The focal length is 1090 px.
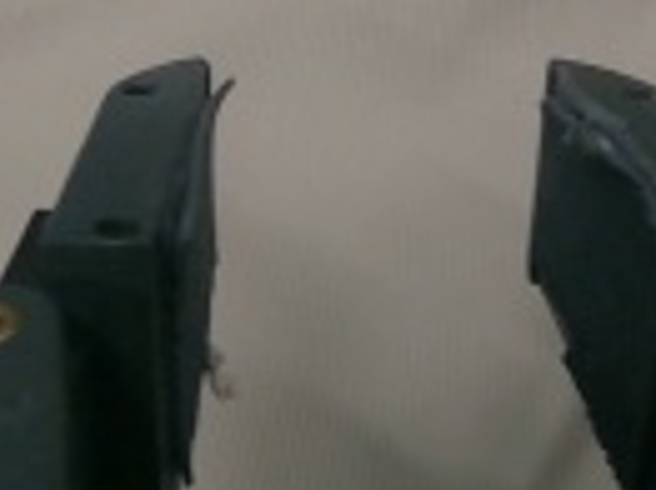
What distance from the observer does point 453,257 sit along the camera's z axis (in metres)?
0.16

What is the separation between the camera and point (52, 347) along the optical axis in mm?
68

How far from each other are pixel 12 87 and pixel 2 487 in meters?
0.14

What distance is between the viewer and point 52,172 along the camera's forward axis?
173 millimetres

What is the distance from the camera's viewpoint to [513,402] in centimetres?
14.5

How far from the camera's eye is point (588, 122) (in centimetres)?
9.5

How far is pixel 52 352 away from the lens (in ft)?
0.22

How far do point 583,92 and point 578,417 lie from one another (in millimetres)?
58

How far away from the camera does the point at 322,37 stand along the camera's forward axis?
0.611 feet

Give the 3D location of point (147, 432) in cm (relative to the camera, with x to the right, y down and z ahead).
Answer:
(-1.2, 1.3, 7.6)

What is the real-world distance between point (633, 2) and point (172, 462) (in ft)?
0.44

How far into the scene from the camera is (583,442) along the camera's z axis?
0.14 meters

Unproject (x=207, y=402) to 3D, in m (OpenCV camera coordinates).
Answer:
(-0.016, 0.021, 0.150)

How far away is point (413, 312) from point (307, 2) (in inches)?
2.62

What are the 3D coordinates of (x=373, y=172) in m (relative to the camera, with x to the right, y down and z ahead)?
(0.007, -0.011, 0.168)

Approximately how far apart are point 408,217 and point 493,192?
0.01 meters

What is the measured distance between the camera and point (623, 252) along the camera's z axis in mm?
86
